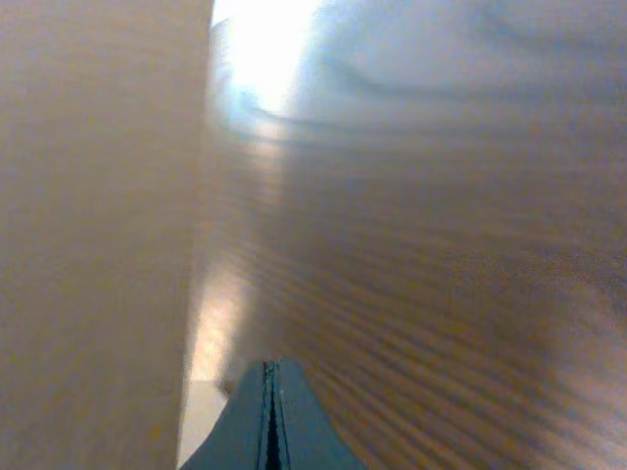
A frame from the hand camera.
The spot at (336, 426) closer than the spot at (273, 250)? Yes or no? yes
Is the spot at (549, 439) located more distant from the camera compared to the spot at (332, 300)? Yes or no? no
Check whether the distance from the camera to the spot at (463, 393) exceeds 200 mm. Yes or no? no
What's the camera's distance to the spot at (413, 346) (millimetres)? Digits only. 160
Distance of the spot at (289, 238) relative to the spot at (332, 300) (millimetres)? Digits only. 53
